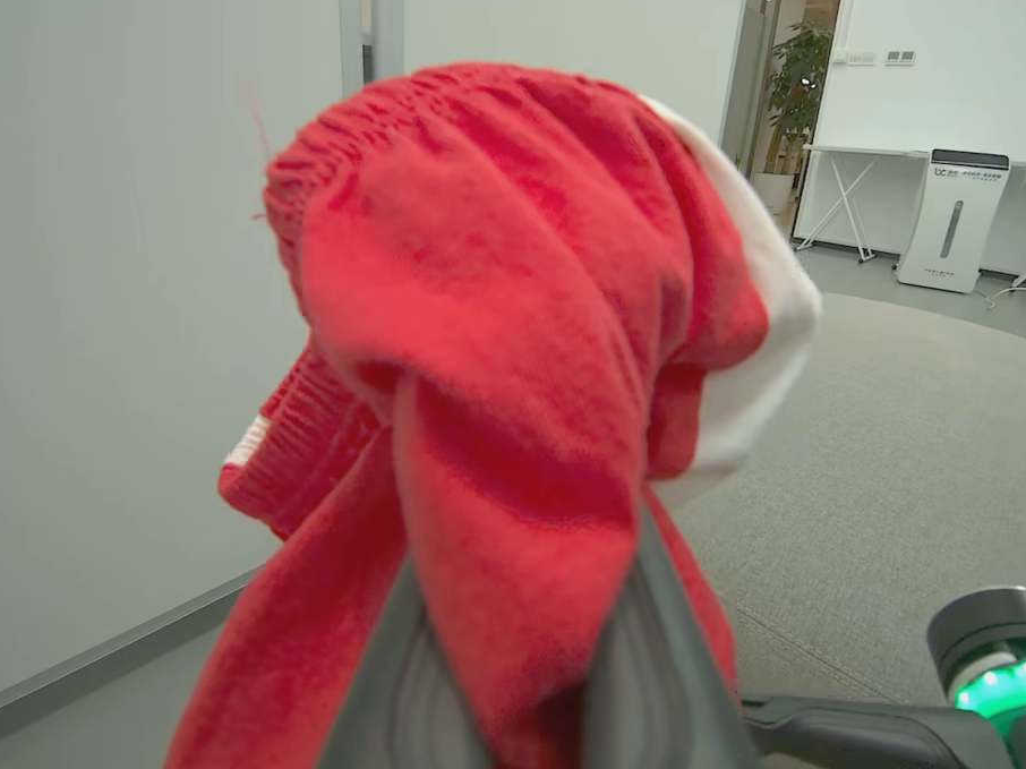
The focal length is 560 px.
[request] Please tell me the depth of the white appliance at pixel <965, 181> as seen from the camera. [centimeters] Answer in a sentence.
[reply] From the lens, the white appliance at pixel <965, 181> is about 244.5 centimeters away.
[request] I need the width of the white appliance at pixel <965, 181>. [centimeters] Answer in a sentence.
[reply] The width across the white appliance at pixel <965, 181> works out to 31.7 centimeters.
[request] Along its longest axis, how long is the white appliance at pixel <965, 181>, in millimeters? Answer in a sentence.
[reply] The physical length of the white appliance at pixel <965, 181> comes to roughly 628 millimeters.
